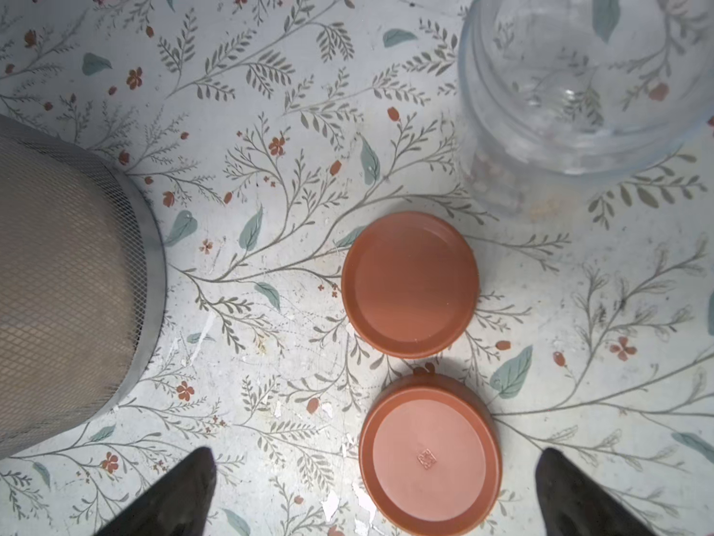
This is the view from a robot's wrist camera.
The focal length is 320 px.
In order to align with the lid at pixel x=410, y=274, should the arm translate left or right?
right
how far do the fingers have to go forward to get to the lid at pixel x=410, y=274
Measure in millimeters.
112
